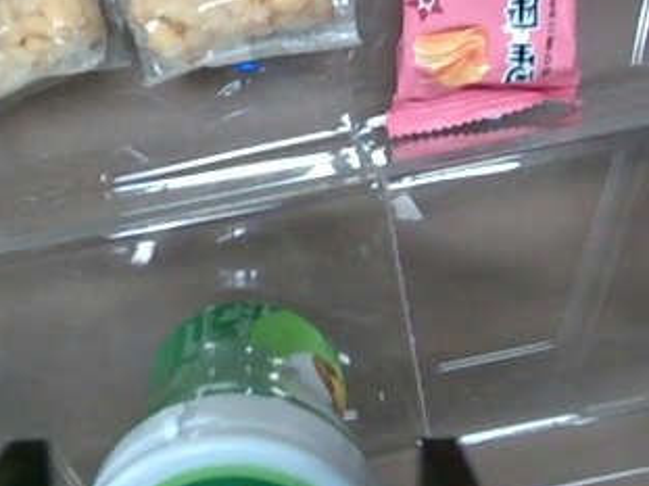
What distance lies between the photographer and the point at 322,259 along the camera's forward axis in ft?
0.977

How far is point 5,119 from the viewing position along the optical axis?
28.0 centimetres

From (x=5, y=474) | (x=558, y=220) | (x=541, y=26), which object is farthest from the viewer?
(x=558, y=220)

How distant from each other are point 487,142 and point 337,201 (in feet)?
0.194

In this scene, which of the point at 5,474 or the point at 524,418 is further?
the point at 524,418

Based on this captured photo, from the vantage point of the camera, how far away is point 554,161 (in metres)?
0.297

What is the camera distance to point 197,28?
22.7 centimetres

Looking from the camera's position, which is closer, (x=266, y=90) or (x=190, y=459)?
(x=190, y=459)

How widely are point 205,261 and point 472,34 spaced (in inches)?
5.09

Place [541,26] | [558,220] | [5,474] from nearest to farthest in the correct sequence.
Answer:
[5,474]
[541,26]
[558,220]

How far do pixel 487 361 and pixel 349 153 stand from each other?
0.096 m

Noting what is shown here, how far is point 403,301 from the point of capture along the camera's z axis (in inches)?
11.96

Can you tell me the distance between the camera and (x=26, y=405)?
0.302 metres

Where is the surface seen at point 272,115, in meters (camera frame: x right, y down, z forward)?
(-0.019, -0.046, 0.284)

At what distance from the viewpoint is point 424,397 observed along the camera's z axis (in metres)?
0.312

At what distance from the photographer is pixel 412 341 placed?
30.7 centimetres

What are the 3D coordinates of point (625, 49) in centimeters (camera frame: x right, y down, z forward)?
(10.8, -7.0, 29.0)

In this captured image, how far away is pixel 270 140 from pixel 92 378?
0.111m

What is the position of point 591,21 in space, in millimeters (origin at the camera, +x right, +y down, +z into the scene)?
(96, -80, 287)

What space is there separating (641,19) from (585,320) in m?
0.113

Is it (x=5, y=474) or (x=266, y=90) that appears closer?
(x=5, y=474)

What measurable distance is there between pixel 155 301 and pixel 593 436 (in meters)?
0.176

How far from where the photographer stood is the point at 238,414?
139 millimetres
